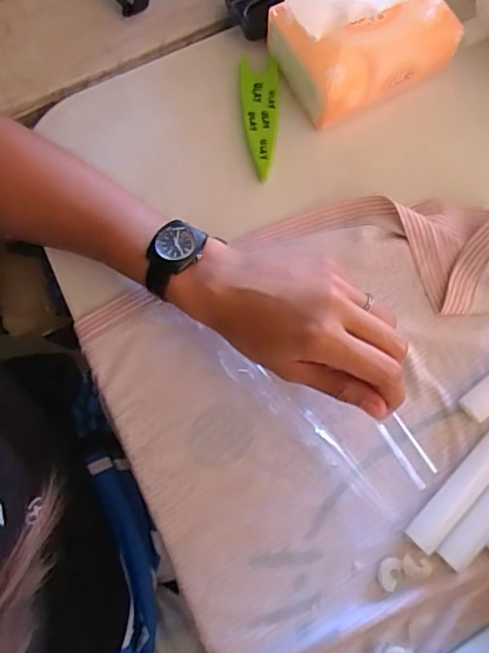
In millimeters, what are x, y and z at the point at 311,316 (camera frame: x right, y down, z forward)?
(38, -7, 303)

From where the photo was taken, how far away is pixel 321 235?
1.295 feet

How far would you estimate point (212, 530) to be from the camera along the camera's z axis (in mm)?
374

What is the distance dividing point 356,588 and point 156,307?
22.5cm

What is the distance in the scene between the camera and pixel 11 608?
27.8 centimetres

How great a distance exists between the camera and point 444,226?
1.236ft

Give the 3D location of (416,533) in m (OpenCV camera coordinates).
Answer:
(0.110, 0.129, 0.359)

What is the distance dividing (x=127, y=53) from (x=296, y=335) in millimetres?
294

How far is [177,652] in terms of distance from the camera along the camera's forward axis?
1.753 ft

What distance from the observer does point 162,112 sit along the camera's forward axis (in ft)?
1.39

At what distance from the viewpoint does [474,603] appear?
0.36 meters

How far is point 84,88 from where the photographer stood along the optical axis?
428 mm

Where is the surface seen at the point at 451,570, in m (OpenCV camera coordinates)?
(0.131, 0.151, 0.358)

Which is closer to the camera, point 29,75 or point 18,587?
point 18,587

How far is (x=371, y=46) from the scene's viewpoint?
36.2 centimetres

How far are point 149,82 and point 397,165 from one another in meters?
0.21

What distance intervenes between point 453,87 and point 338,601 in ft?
1.27

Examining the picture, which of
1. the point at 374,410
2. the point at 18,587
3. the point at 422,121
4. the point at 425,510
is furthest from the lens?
the point at 422,121

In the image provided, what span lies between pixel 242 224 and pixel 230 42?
0.16m

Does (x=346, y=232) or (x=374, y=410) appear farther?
(x=346, y=232)

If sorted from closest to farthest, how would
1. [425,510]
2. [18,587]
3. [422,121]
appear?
1. [18,587]
2. [425,510]
3. [422,121]

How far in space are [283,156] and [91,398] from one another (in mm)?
302

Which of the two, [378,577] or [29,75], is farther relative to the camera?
[29,75]
